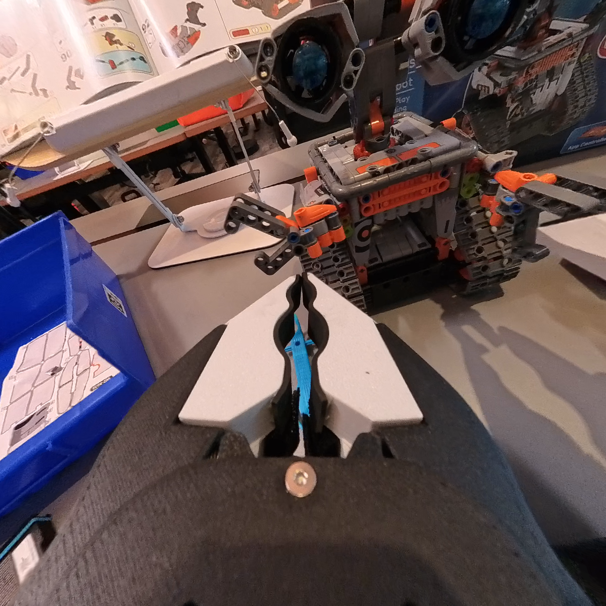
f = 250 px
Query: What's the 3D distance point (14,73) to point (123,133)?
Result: It's about 107 mm.
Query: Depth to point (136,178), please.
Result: That's 329 mm.
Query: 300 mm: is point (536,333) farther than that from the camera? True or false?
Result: False.
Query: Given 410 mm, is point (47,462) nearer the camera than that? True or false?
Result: True.
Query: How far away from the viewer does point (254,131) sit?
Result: I'd estimate 3406 mm.
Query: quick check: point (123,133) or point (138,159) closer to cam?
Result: Point (123,133), it seems.
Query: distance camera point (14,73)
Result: Estimated at 247 mm.
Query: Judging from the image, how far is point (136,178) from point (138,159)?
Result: Roughly 1633 mm.
